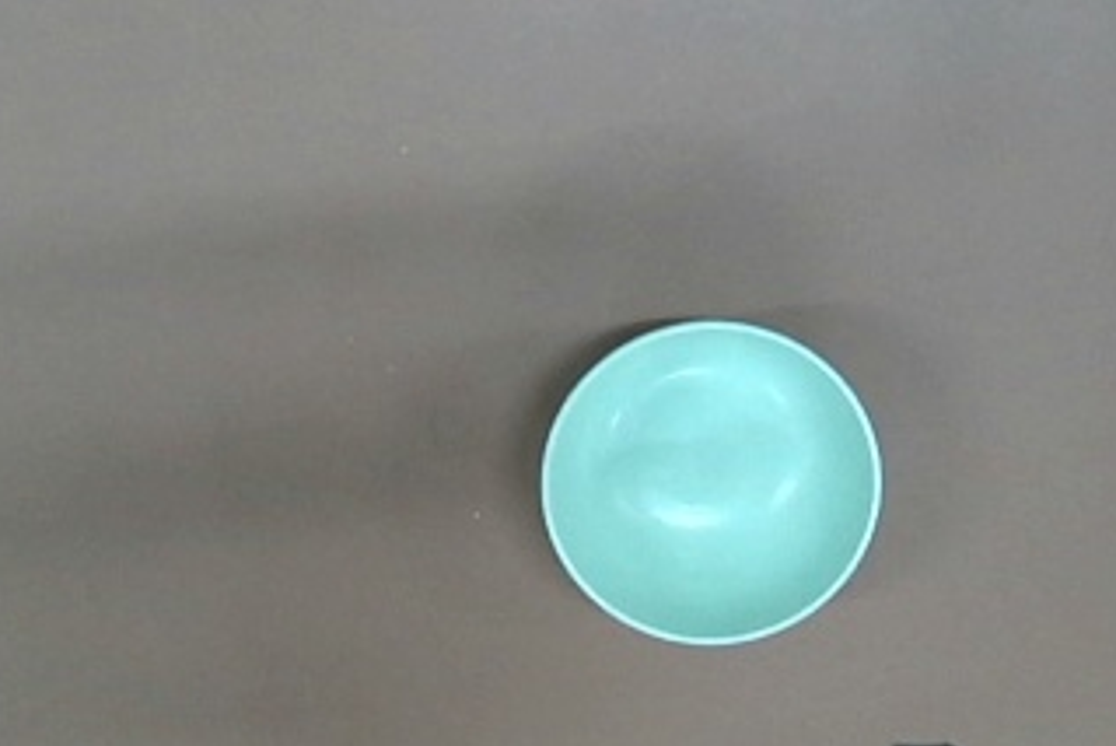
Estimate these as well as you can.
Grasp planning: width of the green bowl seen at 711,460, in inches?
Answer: ~5.4 inches.
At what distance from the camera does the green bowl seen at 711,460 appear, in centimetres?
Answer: ~58.8 centimetres.
